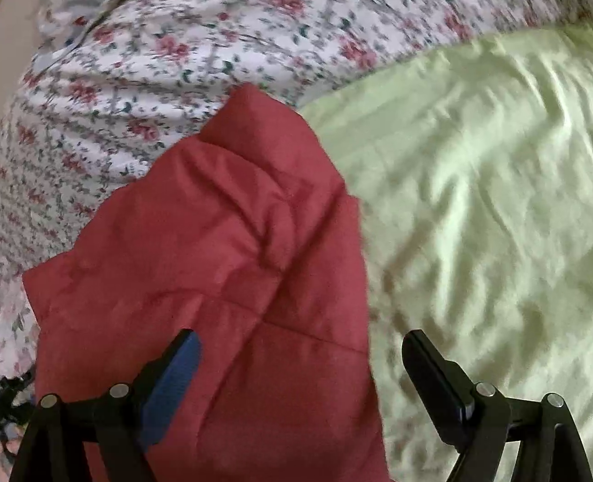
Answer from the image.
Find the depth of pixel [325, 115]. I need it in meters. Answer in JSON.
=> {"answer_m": 0.295}
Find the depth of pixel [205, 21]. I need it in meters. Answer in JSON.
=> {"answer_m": 0.247}
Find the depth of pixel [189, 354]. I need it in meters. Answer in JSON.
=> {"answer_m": 0.098}
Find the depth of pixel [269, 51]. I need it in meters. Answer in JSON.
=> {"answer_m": 0.273}
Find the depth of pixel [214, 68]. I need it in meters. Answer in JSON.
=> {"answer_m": 0.275}
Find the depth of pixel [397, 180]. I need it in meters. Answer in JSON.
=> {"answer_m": 0.202}
